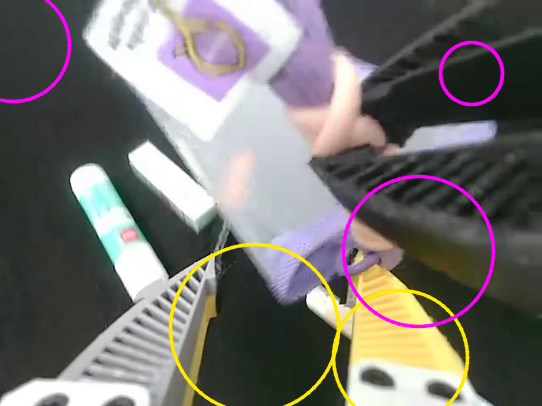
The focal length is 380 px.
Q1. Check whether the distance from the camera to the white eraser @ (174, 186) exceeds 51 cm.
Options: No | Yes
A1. No

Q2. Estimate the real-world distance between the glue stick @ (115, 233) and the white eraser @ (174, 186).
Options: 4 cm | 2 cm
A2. 4 cm

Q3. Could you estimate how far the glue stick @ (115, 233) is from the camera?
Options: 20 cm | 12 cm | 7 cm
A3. 20 cm

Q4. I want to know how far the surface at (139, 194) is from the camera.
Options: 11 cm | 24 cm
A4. 24 cm

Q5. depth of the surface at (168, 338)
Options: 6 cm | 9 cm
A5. 9 cm

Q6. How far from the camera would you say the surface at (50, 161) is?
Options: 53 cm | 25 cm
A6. 25 cm

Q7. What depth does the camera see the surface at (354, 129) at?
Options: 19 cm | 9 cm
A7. 9 cm

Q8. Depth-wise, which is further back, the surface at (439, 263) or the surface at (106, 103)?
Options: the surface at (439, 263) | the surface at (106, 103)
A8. the surface at (106, 103)

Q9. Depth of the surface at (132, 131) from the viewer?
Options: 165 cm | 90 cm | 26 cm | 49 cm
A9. 26 cm

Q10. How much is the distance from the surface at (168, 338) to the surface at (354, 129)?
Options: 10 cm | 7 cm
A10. 7 cm

